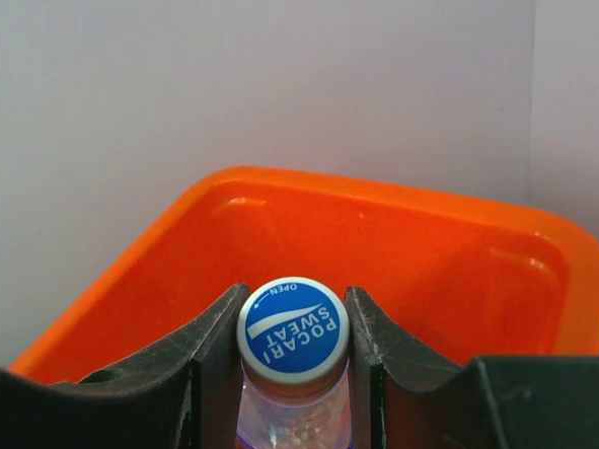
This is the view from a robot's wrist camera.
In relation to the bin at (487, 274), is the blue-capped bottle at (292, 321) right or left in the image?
Left.
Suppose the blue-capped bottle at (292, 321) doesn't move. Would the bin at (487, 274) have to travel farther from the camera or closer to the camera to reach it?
Closer.
